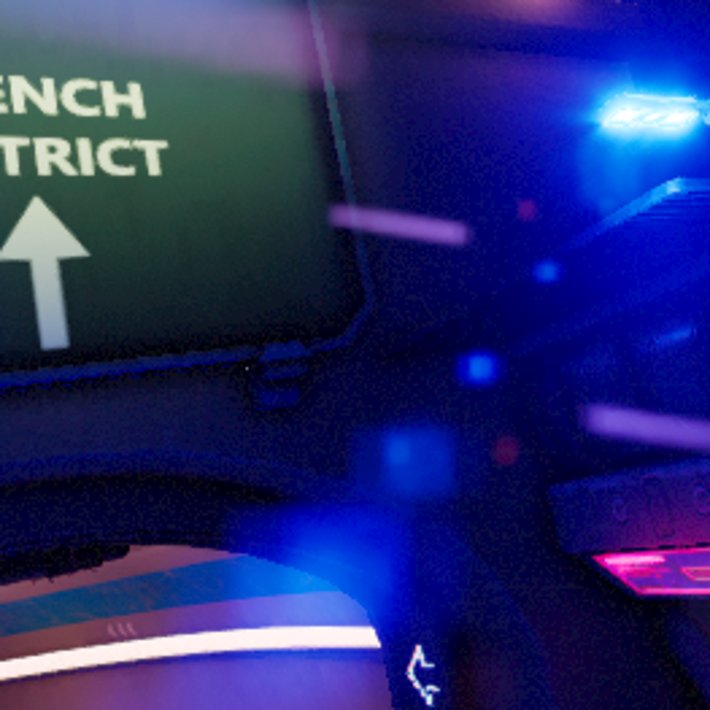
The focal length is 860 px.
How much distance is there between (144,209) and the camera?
10.8 metres

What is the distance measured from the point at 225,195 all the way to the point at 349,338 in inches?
92.7

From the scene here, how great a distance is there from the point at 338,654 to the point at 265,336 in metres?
11.7

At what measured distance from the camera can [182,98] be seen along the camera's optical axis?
11303 millimetres

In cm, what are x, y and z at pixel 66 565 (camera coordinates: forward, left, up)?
(1564, 455, -344)

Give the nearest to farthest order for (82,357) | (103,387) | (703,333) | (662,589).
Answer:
(703,333) → (82,357) → (103,387) → (662,589)

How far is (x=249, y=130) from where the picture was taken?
11.5m

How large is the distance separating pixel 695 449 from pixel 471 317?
3454 mm

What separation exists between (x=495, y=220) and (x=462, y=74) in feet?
8.32

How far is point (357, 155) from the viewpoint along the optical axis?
12800 millimetres

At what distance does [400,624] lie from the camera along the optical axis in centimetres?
1607

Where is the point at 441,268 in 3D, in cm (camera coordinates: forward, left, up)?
(1288, -137, 130)

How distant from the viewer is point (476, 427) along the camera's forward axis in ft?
40.9

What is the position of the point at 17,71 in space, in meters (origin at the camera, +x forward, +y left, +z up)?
(10.67, 3.72, 3.27)

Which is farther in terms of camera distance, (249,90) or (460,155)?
(460,155)

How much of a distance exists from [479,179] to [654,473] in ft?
18.4

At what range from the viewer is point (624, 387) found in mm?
10584

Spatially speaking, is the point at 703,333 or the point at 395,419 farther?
the point at 395,419

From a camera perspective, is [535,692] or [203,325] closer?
[203,325]

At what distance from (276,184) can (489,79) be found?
475 cm

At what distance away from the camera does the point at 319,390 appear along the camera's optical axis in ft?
38.6

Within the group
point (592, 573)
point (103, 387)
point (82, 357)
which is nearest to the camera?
point (82, 357)

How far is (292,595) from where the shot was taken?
20.4m
